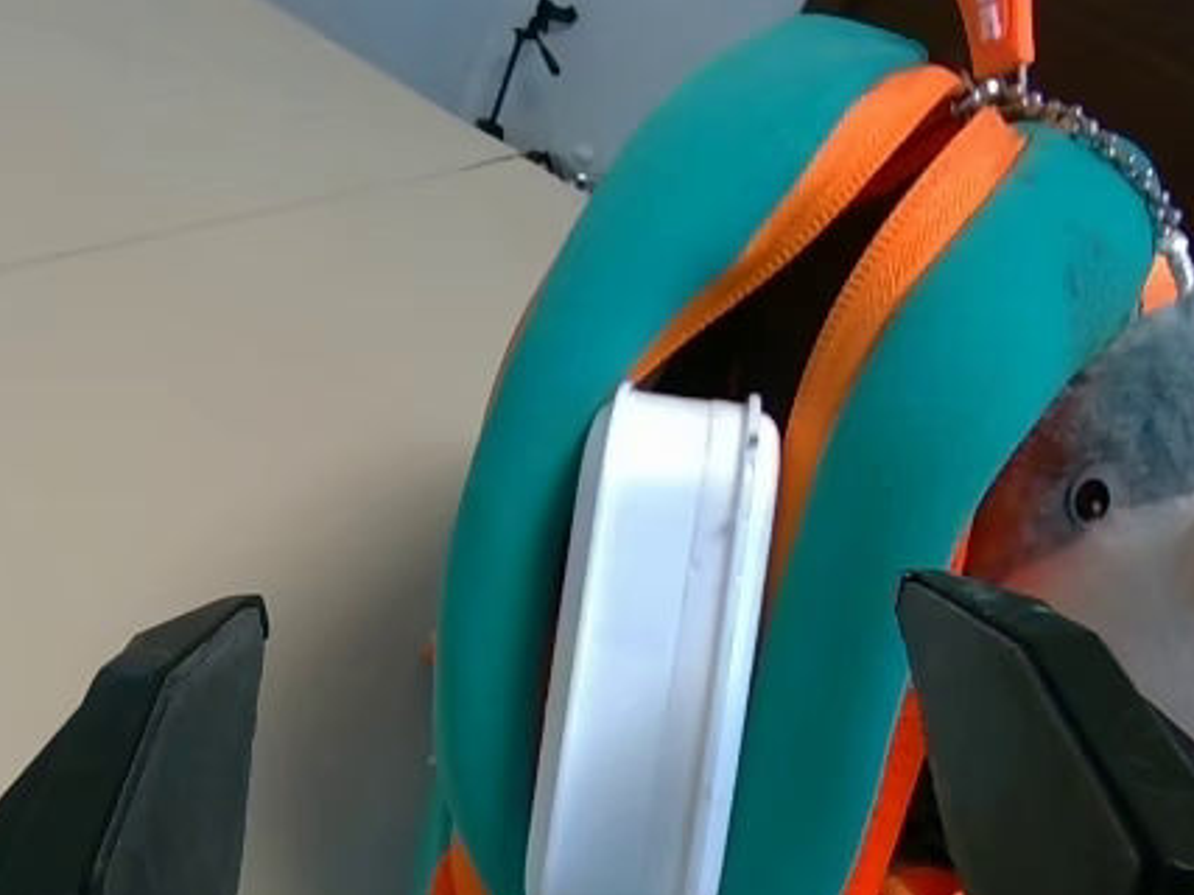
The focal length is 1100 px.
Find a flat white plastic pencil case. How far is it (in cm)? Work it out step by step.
Position in the image: (647, 661)
Edges: (555, 659), (748, 686)
Size in pixels = √((748 - 555)² + (686 - 659)²) = 195 px
Actual size ≈ 2.9 cm
Distance = focal length × actual size / size in pixels = 1100 × 2.9 / 195 = 16.4 cm
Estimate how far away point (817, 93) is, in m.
0.176
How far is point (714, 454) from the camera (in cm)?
16.0
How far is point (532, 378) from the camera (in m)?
0.175
